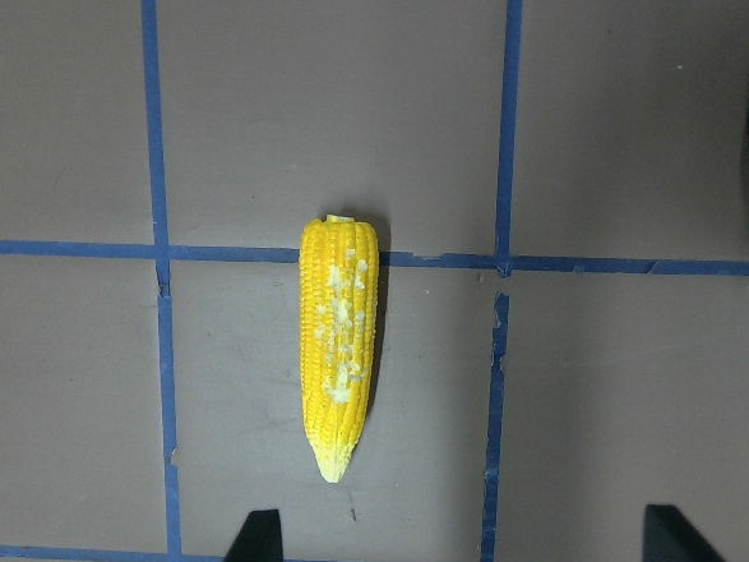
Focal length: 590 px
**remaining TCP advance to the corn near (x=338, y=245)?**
Something like 21.6 centimeters.

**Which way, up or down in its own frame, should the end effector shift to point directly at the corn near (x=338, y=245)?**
You'd move up.

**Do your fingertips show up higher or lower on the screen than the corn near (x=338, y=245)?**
In the 2D image, the fingertips appear lower than the corn near (x=338, y=245).

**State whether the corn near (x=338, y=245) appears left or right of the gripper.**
Left, judging by the image.

